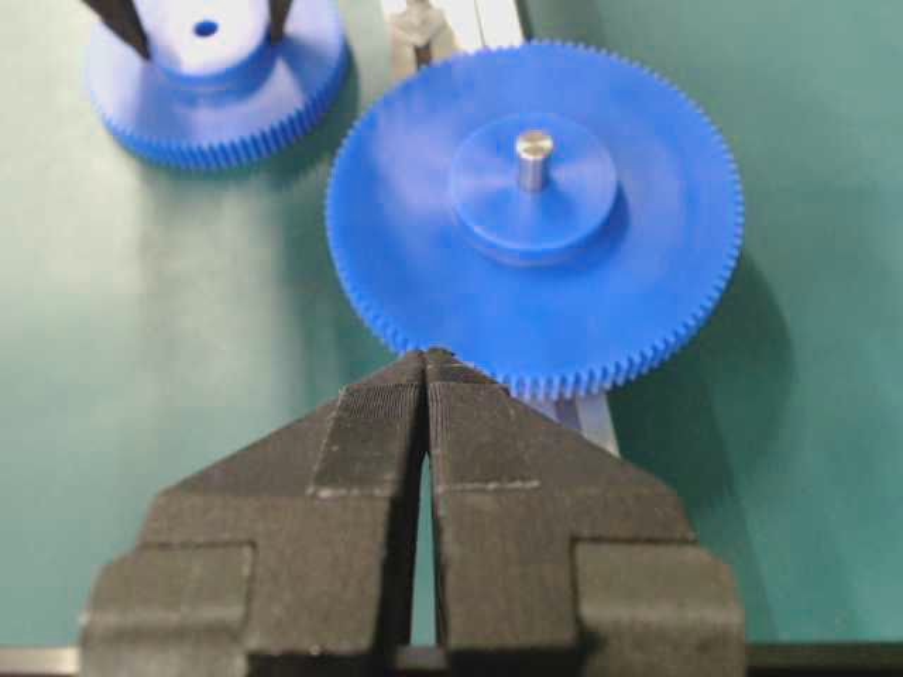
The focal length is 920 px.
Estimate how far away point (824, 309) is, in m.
0.369
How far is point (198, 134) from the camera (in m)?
0.405
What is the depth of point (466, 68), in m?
0.363
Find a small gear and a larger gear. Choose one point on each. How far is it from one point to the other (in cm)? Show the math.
Small gear: pixel (220, 98), depth ≈ 41.3 cm
Larger gear: pixel (566, 288), depth ≈ 32.0 cm
Difference across the image ≈ 17.0 cm
Depth difference = 41.3 - 32.0 = 9.3 cm
Total distance = √(difference across the image² + depth difference²) = √(17.0² + 9.3²) = 19.4 cm
